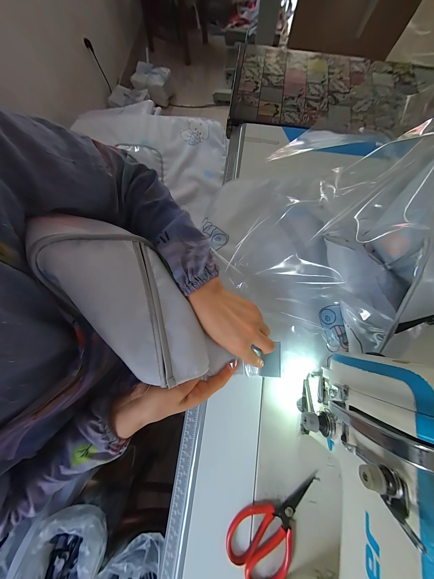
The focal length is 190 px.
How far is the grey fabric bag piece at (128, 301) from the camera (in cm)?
25.4
